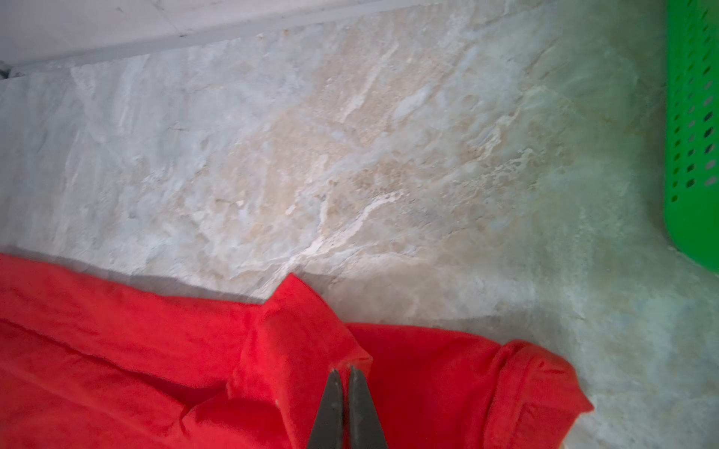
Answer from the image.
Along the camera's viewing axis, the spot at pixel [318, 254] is 211 mm out.
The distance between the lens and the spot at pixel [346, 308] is 198 mm.
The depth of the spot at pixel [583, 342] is 153 mm.
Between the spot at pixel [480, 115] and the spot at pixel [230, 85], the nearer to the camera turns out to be the spot at pixel [480, 115].
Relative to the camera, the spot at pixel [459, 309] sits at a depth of 175 mm.
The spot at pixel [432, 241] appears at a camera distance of 186 mm.
